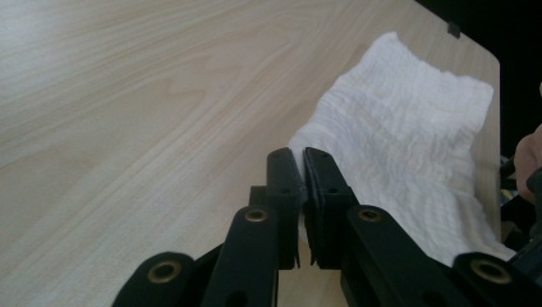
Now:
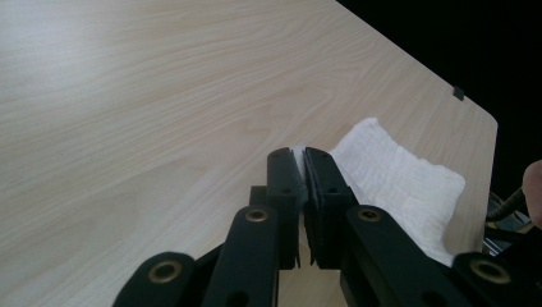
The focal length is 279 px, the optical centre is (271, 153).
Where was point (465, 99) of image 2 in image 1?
[462, 36]
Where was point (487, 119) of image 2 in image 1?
[488, 58]
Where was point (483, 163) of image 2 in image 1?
[490, 109]
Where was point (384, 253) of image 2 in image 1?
on the gripper
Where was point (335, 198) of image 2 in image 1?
on the gripper
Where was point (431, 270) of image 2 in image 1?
on the gripper
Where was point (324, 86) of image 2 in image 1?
[288, 24]
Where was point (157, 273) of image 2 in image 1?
on the gripper
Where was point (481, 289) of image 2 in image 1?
on the gripper
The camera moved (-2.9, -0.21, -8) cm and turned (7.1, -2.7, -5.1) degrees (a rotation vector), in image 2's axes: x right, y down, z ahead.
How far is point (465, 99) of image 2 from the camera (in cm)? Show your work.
In image 1: (462, 36)
Lens distortion: small
Without the rotation = (462, 36) rotated by (-7.1, 2.7, 5.1) degrees = (482, 89)
Parallax in x = 482 - 465 = 17 px
Pixels from centre = 482 - 271 = 211 px
Depth = (focal length * move right - pixels from centre * move ahead) / parallax = (279 * (-2.9) - 211 * (-8)) / 17 = (-809.1 - (-1688)) / 17 = 878.9 / 17 = 51.7 cm
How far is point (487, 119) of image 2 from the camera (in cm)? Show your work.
In image 1: (488, 58)
Lens distortion: small
Without the rotation = (488, 58) rotated by (-7.1, 2.7, 5.1) degrees = (509, 112)
Parallax in x = 509 - 487 = 22 px
Pixels from centre = 509 - 271 = 238 px
Depth = (focal length * move right - pixels from centre * move ahead) / parallax = (279 * (-2.9) - 238 * (-8)) / 22 = (-809.1 - (-1904)) / 22 = 1094.9 / 22 = 49.8 cm
